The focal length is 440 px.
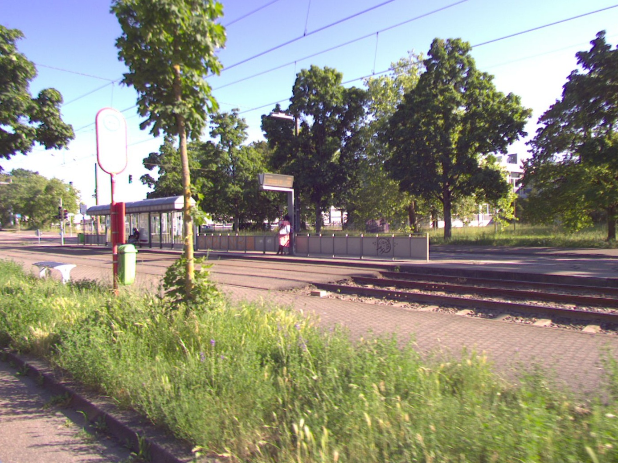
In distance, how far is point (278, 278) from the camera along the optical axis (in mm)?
12049

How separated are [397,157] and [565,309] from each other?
21.4m

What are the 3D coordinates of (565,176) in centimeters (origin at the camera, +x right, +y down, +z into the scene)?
(1463, -307, 2476)

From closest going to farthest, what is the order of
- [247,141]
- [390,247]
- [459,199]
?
1. [390,247]
2. [459,199]
3. [247,141]

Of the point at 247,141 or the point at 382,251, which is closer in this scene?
the point at 382,251

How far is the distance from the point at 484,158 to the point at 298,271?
22.4 meters

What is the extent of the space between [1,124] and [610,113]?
82.9 feet

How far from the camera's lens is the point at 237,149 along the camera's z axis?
4789 centimetres

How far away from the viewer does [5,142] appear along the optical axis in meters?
12.8

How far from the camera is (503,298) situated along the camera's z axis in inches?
358

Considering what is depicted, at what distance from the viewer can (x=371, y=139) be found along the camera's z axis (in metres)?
34.9

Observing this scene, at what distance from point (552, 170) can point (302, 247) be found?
16.4 metres

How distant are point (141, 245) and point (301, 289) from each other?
71.1 ft

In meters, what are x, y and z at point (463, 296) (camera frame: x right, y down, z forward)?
(3.30, 1.35, 9.42)

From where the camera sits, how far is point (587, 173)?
26055 millimetres

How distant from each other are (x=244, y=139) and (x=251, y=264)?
30.1m

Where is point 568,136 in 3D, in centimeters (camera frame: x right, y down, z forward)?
(1434, -510, 2393)

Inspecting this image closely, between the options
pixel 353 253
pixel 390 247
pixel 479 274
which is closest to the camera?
pixel 479 274

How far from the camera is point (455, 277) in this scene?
11.6 metres

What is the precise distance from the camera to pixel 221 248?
23227mm

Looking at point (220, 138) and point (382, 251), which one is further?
point (220, 138)

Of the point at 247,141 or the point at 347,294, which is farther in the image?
the point at 247,141

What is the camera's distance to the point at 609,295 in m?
9.12
